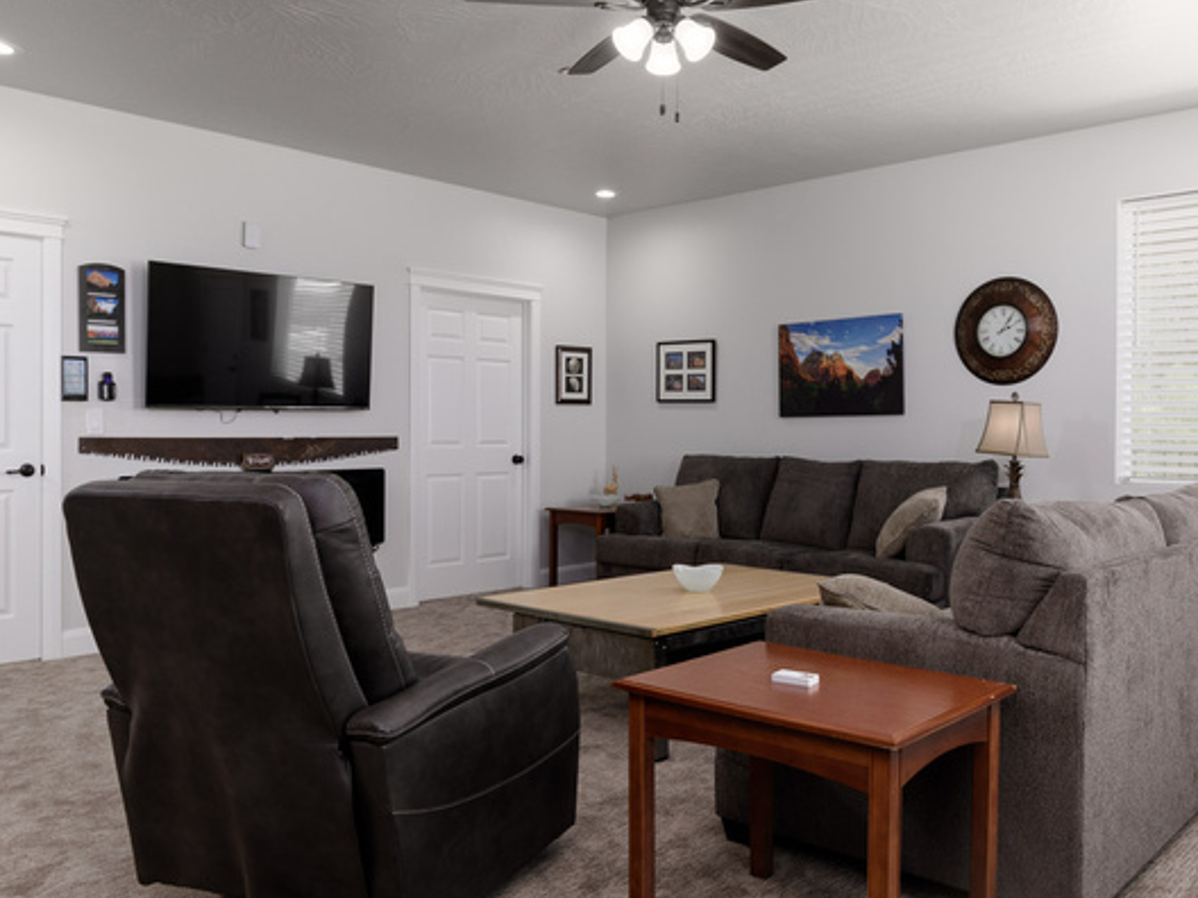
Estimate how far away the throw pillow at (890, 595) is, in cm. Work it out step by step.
Edges: (819, 594), (948, 611)
Physical span: about 33.6 cm
Span in the image = sqrt((948 - 819)^2 + (611 - 594)^2) = 130 px
Focal length: about 1030 px
Depth = focal length * physical span / span in the image = 1030 * 33.6 / 130 = 266.2 cm
